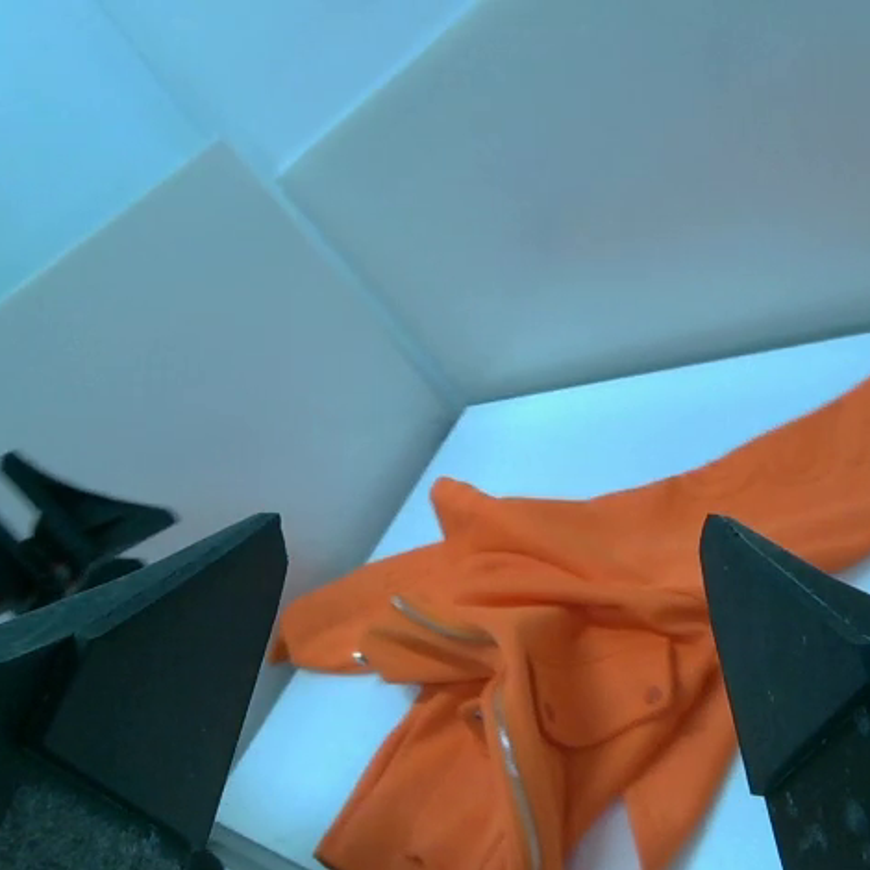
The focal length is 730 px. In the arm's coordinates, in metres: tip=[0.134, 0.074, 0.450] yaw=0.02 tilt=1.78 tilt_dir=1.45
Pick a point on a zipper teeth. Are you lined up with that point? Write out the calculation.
Zipper teeth: pixel (498, 711)
Going straight down, the gripper lands: below the picture
Gap right in the picture: about -0.221 m
Gap up in the picture: about 0.219 m
Picture right, in the arm's axes = (cos(yaw), sin(yaw)) = (cos(0.02), sin(0.02)) = (1.000, 0.020)
Picture up, in the arm's axes = (-sin(yaw), cos(yaw)) = (-0.020, 1.000)
Move = gap right * picture right + gap up * picture up = -0.221 * (1.000, 0.020) + 0.219 * (-0.020, 1.000) = (-0.225, 0.215) m
Target = tip + move = (0.134, 0.074) + (-0.225, 0.215) = (-0.091, 0.289) m
Length of the move = sqrt((-0.225)^2 + 0.215^2) = 0.311 m
Lined up (within 0.02 m)? 0.311 >= 0.02, so no
